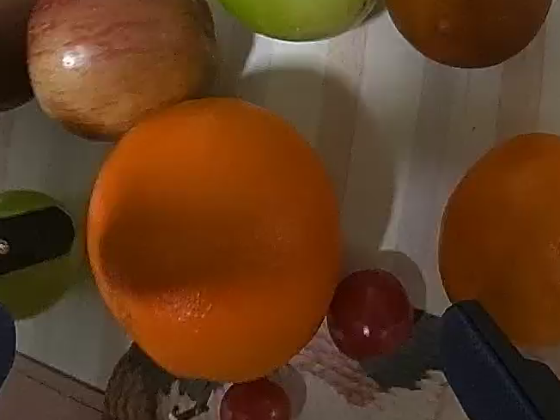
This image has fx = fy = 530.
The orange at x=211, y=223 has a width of 74 millimetres.
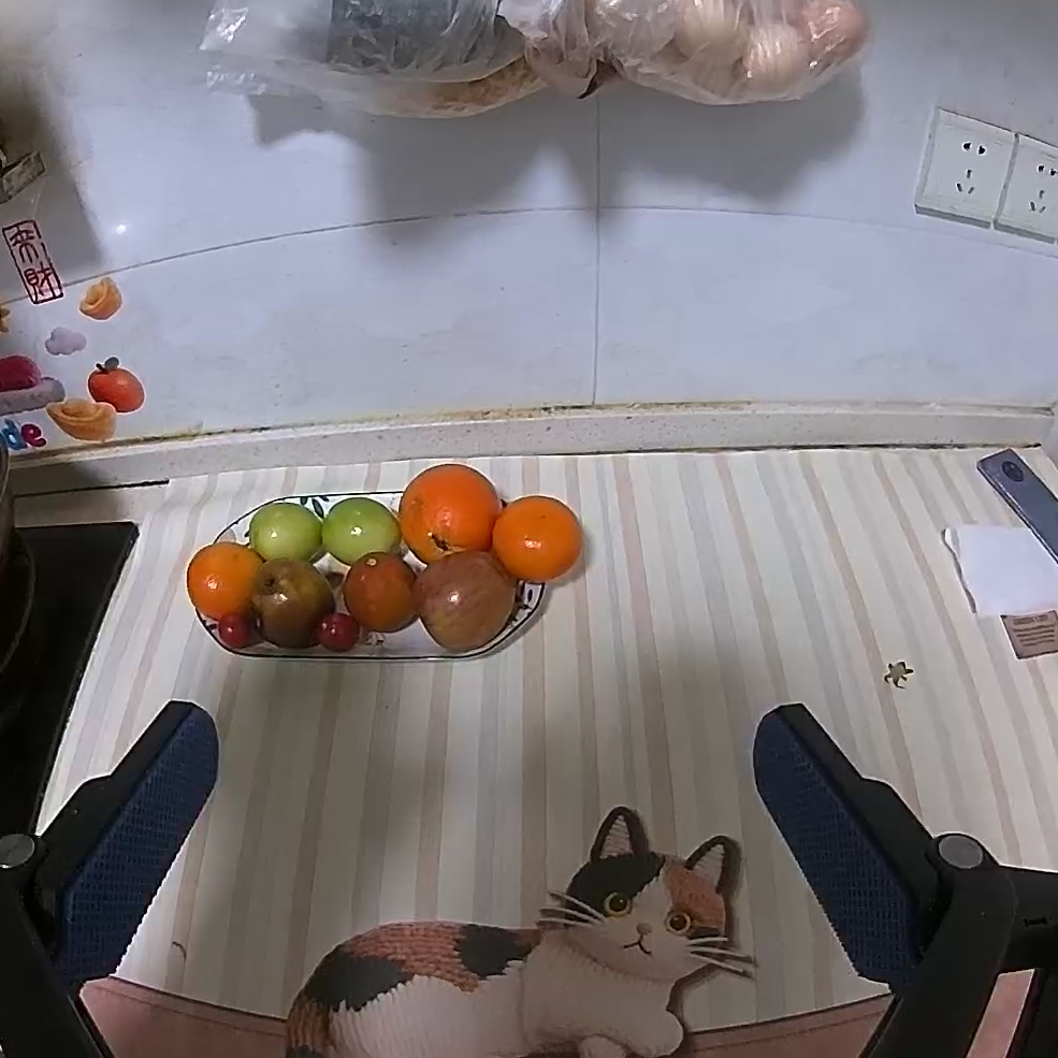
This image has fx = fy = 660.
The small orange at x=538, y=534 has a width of 61 millimetres.
